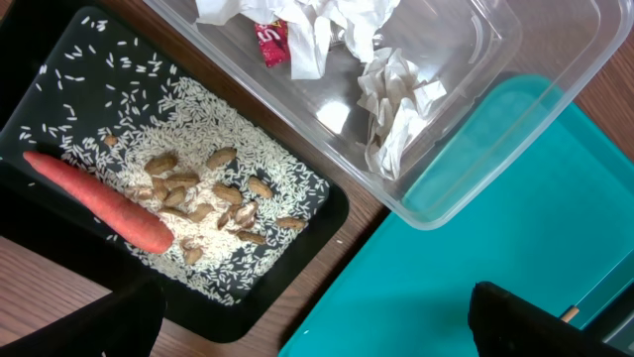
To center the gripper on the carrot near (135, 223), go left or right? Left.
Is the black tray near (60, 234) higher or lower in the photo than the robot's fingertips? Higher.
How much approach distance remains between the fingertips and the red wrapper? 176 millimetres.
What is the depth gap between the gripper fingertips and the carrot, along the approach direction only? 154 millimetres.
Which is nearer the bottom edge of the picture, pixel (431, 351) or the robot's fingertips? Pixel (431, 351).
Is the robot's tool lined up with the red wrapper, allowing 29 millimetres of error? No.
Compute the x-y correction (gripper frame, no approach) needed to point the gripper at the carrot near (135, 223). Left by 153 millimetres / down by 80 millimetres.
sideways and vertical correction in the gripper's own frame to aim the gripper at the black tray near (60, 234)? Left by 219 millimetres / down by 90 millimetres.
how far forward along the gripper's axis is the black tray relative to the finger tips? 152 millimetres.
